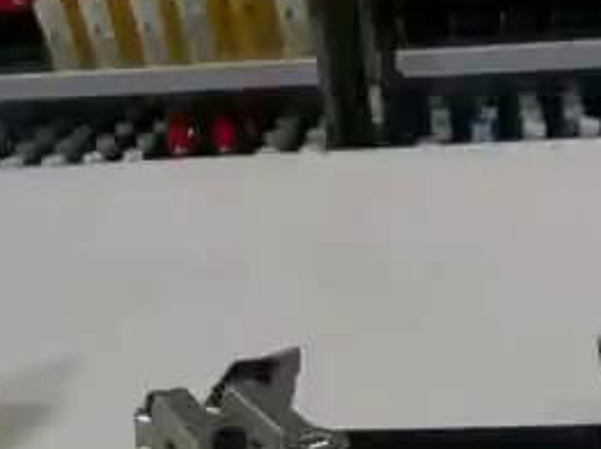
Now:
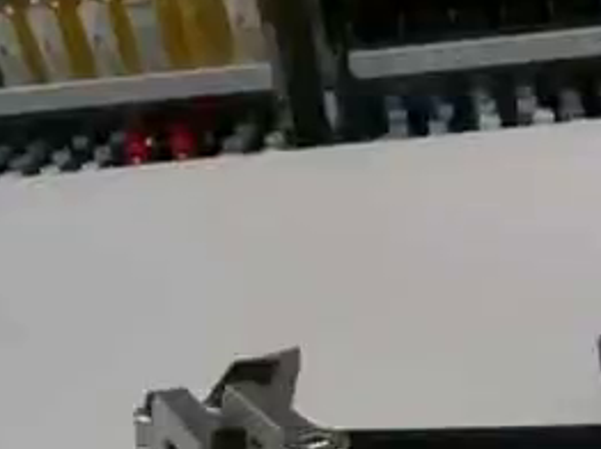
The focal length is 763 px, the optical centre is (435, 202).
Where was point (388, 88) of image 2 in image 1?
[433, 88]
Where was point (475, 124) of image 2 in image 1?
[519, 130]
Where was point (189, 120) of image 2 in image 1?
[232, 111]
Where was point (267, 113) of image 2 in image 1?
[311, 108]
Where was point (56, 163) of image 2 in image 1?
[98, 149]
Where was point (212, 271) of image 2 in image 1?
[255, 272]
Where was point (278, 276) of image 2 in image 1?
[323, 281]
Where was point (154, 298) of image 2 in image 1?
[197, 298]
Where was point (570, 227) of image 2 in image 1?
out of view
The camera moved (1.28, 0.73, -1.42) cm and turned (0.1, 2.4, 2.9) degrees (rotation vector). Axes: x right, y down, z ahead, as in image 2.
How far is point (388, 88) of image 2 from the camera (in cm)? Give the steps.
In image 1: (433, 88)
Lens distortion: small
Corrected for the turn = (433, 88) rotated by (-0.1, -2.4, -2.9) degrees = (395, 90)
Parallax in x = 395 − 388 = 7 px, too small to triangulate
Estimated depth ≈ 124.0 cm
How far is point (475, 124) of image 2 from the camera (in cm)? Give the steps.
In image 1: (519, 130)
Lens distortion: small
Corrected for the turn = (519, 130) rotated by (-0.1, -2.4, -2.9) degrees = (483, 128)
Parallax in x = 483 − 475 = 8 px, too small to triangulate
Estimated depth ≈ 120.0 cm
